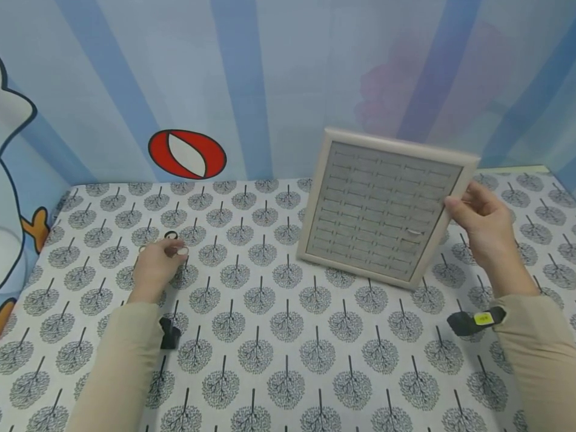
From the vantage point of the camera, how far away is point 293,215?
0.597m

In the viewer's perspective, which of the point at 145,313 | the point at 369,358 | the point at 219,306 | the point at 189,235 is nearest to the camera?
the point at 145,313

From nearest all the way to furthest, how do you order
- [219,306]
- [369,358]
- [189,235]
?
[369,358]
[219,306]
[189,235]

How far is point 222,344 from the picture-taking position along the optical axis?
0.454 meters

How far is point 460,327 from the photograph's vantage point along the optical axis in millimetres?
393

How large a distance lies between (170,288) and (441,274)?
445 millimetres

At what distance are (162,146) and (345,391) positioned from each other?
1.719 feet

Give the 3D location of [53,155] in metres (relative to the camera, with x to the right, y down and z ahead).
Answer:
(-0.429, -0.123, 0.569)

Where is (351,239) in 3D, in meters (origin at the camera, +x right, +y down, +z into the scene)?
(0.098, 0.040, 0.483)

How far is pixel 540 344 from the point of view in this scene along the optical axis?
0.326m

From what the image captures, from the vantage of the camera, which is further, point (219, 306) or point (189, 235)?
point (189, 235)

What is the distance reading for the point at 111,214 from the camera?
0.604m

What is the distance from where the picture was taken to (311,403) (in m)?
0.409

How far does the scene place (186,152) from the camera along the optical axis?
1.901ft

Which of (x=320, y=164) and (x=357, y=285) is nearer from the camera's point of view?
(x=320, y=164)

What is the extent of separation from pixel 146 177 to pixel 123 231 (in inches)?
5.45

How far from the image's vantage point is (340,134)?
16.37 inches

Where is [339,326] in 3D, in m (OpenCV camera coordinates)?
(0.077, 0.182, 0.469)

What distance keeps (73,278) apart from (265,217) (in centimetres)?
34.3

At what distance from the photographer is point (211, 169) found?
2.023ft

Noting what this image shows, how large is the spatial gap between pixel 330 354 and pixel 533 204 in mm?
501

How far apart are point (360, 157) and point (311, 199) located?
98 millimetres

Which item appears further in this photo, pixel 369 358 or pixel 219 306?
pixel 219 306
